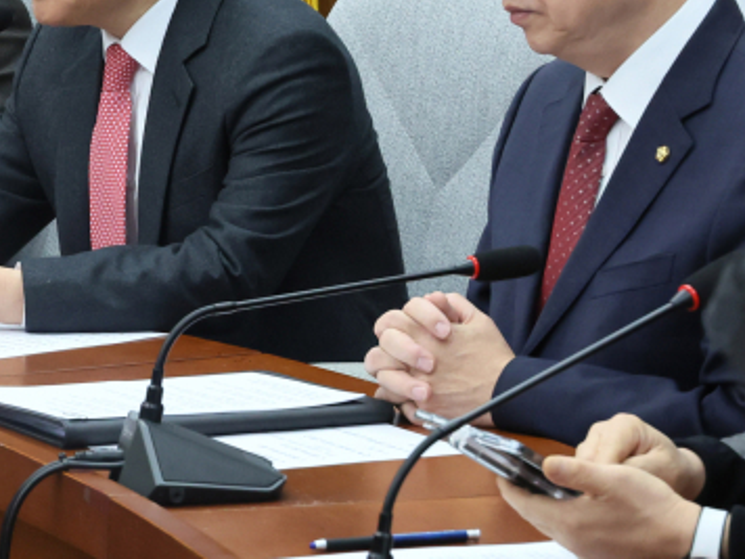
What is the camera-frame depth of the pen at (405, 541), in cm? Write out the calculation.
Edges: (309, 546), (480, 535)
Real span across the line of sight ≈ 11.0 cm
Span in the image = √((480 − 309)² + (546 − 535)²) = 171 px
Focal length ≈ 4120 px
Depth = focal length × real span / span in the image = 4120 × 11.0 / 171 = 265.0 cm
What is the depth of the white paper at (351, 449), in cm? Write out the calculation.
Edges: (216, 439), (457, 454)
Real span across the line of sight ≈ 16.5 cm
Span in the image = √((457 − 216)² + (454 − 439)²) = 241 px
Depth = focal length × real span / span in the image = 4120 × 16.5 / 241 = 282.1 cm
